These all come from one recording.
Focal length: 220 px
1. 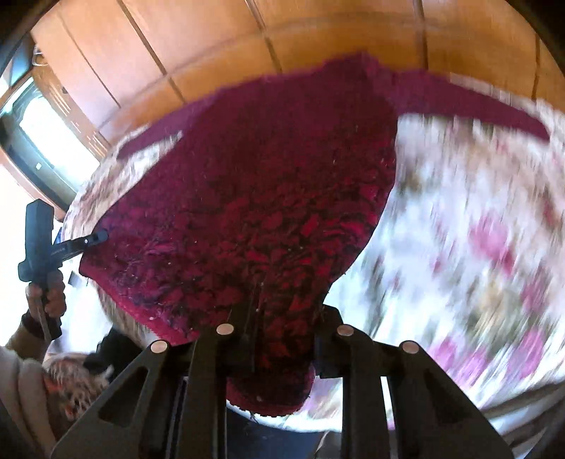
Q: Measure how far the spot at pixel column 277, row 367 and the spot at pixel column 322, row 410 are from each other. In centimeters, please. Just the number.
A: 12.1
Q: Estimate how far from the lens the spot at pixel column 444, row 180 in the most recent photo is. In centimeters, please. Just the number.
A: 19.0
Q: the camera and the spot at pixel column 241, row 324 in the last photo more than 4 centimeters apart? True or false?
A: true
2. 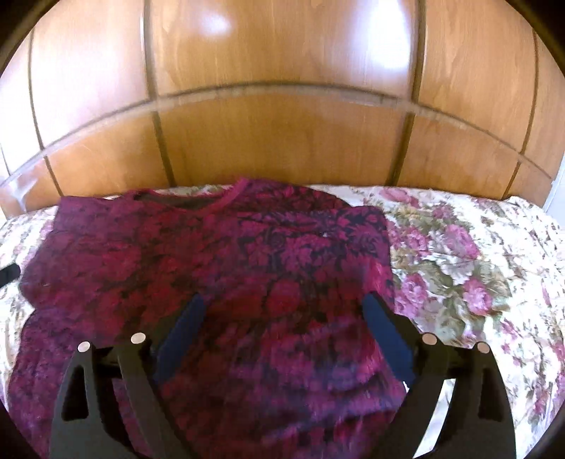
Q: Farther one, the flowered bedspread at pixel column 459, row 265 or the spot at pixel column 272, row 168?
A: spot at pixel column 272, row 168
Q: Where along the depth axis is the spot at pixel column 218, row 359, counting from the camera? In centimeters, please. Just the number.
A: 10.5
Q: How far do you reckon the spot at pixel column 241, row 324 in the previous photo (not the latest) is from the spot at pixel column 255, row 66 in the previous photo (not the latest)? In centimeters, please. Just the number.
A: 67.0
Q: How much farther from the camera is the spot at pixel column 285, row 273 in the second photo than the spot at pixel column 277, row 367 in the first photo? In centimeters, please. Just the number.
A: 6.7
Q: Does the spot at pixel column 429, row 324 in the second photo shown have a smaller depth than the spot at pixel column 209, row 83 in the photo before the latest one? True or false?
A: true
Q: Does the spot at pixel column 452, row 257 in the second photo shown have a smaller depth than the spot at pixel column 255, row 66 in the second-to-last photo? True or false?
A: true
